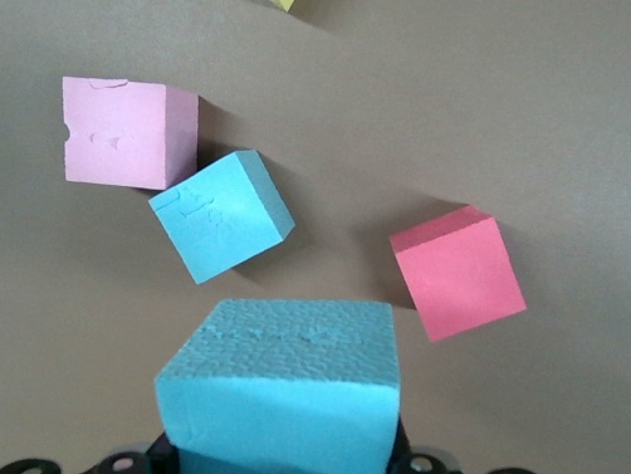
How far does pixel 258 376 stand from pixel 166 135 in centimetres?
20.6

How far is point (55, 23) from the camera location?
0.336m

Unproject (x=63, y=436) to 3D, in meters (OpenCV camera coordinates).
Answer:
(-0.208, 0.165, 0.397)

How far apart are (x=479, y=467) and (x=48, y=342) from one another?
0.349 m

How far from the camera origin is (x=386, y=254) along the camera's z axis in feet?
1.121

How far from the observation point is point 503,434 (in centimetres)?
35.7

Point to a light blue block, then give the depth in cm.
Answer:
(282, 404), 11.3 cm

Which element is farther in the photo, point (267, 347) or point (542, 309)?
point (542, 309)

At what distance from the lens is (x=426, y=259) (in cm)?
27.9

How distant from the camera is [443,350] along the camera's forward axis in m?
0.350

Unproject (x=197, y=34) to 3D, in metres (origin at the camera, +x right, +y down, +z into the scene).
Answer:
(-0.078, -0.134, 0.327)

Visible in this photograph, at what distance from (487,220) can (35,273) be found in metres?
0.327

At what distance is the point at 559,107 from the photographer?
1.024 ft

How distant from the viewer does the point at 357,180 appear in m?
0.334

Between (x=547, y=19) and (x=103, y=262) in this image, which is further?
(x=103, y=262)

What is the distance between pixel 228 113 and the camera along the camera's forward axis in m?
0.335

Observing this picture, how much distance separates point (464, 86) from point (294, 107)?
112mm

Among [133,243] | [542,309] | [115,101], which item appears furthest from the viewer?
[133,243]
